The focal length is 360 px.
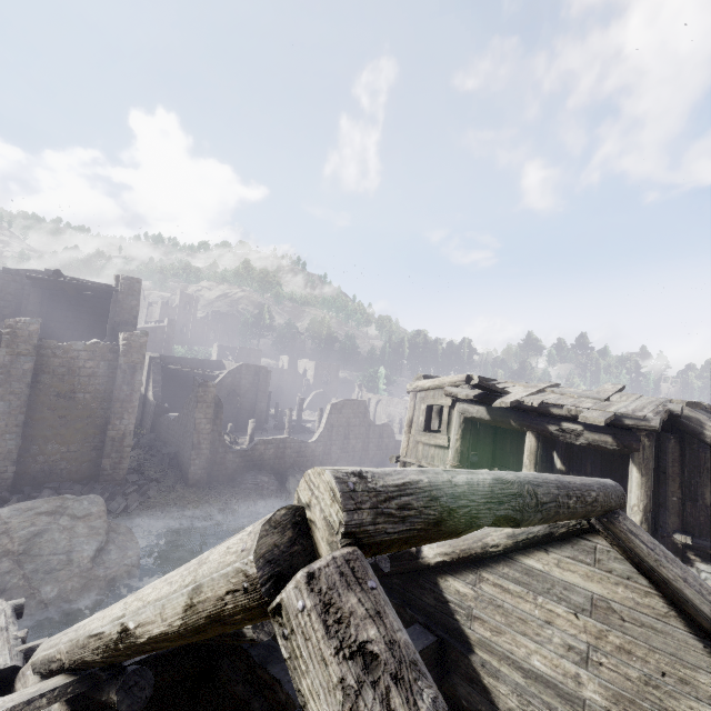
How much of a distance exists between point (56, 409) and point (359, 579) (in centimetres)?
2445

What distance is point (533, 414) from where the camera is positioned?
934 centimetres

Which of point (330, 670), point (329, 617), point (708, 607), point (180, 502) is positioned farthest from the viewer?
point (180, 502)

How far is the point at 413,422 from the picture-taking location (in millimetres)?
12633

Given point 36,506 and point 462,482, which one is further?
point 36,506

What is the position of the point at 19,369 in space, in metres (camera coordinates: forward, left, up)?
(18.22, 17.22, -0.71)

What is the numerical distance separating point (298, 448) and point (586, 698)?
89.7ft

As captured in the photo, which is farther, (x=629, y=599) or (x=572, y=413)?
(x=572, y=413)

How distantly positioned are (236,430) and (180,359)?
41.8ft

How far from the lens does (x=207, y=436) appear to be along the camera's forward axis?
24844 mm

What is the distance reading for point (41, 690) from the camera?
3080 millimetres

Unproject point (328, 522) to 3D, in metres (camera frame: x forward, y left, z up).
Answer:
(1.70, 0.13, -0.80)

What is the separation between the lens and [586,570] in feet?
15.2

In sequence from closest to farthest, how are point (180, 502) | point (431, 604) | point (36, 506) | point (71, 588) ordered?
point (431, 604) < point (71, 588) < point (36, 506) < point (180, 502)

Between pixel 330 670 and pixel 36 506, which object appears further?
pixel 36 506

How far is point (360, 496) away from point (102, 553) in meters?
18.1

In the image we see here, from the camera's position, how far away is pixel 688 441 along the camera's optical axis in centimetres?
867

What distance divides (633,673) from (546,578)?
1162mm

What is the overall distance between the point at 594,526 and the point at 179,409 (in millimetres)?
44953

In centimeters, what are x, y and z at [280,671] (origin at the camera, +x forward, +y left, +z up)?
(448, 94, -398)

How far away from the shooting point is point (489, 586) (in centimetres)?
537

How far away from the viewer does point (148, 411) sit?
110 feet

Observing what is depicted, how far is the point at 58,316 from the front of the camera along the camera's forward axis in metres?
26.6
